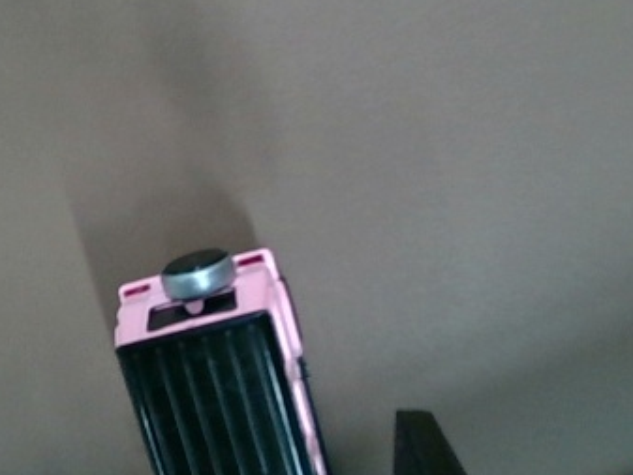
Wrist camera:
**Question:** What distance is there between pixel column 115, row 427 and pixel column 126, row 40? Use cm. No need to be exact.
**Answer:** 13 centimeters

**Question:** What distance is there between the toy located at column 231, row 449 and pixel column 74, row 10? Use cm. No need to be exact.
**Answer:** 14 centimeters

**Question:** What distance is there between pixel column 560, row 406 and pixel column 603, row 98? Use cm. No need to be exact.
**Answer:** 10 centimeters

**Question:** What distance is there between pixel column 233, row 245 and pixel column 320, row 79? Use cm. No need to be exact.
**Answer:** 6 centimeters

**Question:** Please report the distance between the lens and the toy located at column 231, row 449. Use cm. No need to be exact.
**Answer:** 20 centimeters

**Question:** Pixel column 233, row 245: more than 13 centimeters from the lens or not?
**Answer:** yes

